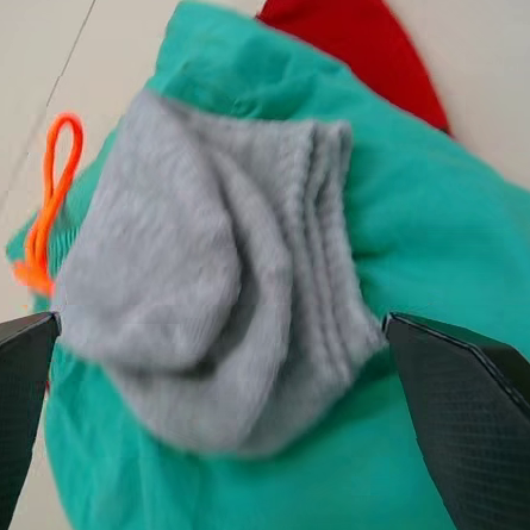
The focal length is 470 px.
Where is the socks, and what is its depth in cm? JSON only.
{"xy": [211, 287], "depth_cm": 10.9}
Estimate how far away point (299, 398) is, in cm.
11.2
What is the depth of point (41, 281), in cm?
21.7
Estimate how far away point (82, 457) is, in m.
0.179
